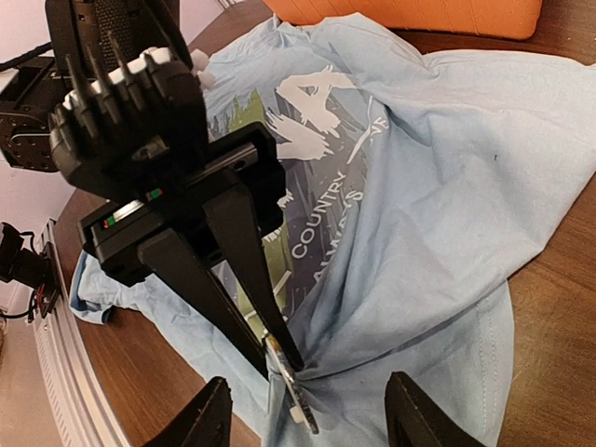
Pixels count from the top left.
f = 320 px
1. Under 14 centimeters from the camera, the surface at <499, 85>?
Nope.
